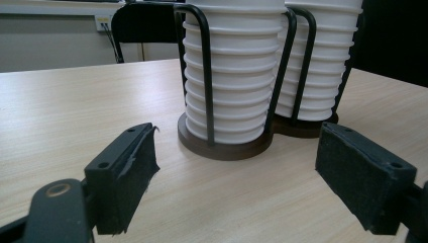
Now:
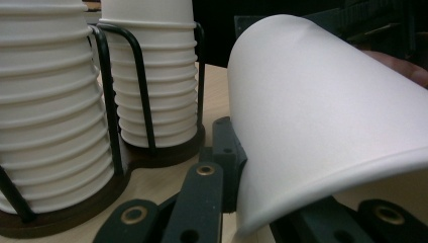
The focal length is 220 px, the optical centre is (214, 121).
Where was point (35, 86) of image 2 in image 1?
[251, 45]
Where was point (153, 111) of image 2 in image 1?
[306, 86]
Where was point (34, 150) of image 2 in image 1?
[233, 93]
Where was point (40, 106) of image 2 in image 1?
[248, 61]
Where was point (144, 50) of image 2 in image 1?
[317, 29]
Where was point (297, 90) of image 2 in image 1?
out of view
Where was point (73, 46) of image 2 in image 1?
[277, 18]
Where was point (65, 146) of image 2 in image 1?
[249, 95]
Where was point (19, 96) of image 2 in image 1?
[242, 50]
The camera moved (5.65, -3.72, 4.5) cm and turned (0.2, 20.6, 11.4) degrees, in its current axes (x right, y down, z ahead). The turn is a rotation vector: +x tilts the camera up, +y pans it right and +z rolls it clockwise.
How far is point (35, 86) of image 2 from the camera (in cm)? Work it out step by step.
Match in image 1: (251, 45)
Lens distortion: small
Corrected for the turn = (251, 45) rotated by (-0.2, -20.6, -11.4) degrees = (155, 47)
Disparity in x = 155 - 35 = 120 px
Pixels from centre = 155 - 214 = -59 px
Depth = (focal length × move right - pixels from centre × move ahead) / disparity = (220 × 5.65 - (-59) × 4.5) / 120 = (1243 - (-265.5)) / 120 = 1508.5 / 120 = 12.6 cm
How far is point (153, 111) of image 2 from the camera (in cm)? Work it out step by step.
Match in image 1: (306, 86)
Lens distortion: small
Corrected for the turn = (306, 86) rotated by (-0.2, -20.6, -11.4) degrees = (215, 81)
Disparity in x = 215 - 153 = 62 px
Pixels from centre = 215 - 214 = 1 px
Depth = (focal length × move right - pixels from centre × move ahead) / disparity = (220 × 5.65 - 1 × 4.5) / 62 = (1243 - 4.5) / 62 = 1238.5 / 62 = 20.0 cm
